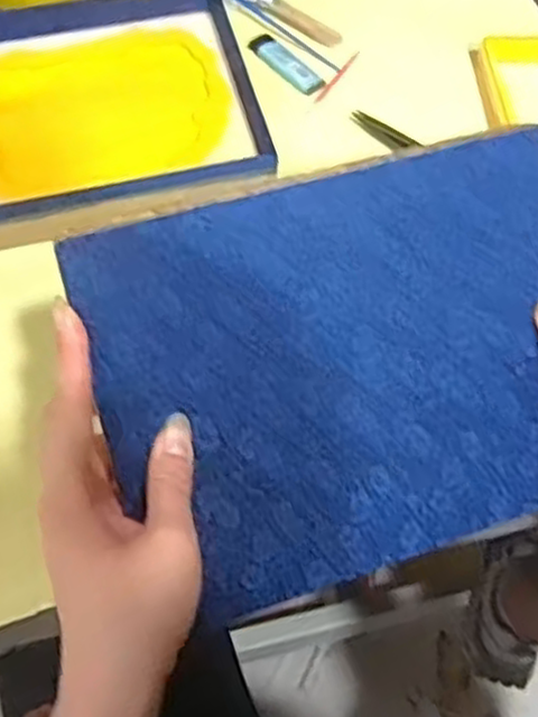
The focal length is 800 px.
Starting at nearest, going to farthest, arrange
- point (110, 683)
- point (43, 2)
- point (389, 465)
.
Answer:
point (110, 683), point (389, 465), point (43, 2)

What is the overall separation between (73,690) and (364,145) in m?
0.453

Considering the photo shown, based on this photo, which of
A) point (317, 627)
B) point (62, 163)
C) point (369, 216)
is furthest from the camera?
point (317, 627)

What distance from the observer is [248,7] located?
26.79 inches

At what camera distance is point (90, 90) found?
630 millimetres

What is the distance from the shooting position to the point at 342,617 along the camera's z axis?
3.729 ft

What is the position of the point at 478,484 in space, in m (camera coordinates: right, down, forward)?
(0.111, 0.066, 0.439)

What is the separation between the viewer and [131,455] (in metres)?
0.386

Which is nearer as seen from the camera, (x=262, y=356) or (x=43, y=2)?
(x=262, y=356)

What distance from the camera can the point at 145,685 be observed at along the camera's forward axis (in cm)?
34.0

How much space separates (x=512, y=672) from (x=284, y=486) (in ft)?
2.198

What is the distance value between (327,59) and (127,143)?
193 millimetres

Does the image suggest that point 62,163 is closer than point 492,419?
No

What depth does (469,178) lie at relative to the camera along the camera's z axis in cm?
39.2

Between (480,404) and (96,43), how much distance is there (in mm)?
440

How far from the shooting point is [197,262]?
371 mm

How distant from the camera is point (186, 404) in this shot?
1.273 ft

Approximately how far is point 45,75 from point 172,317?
0.356 meters

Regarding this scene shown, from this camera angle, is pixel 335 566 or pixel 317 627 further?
pixel 317 627

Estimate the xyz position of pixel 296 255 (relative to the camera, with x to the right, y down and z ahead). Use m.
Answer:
(0.013, -0.049, 0.381)

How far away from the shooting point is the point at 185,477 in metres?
0.379

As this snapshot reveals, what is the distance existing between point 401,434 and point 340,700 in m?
0.839

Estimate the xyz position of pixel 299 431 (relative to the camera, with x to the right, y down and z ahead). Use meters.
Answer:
(0.015, 0.035, 0.408)
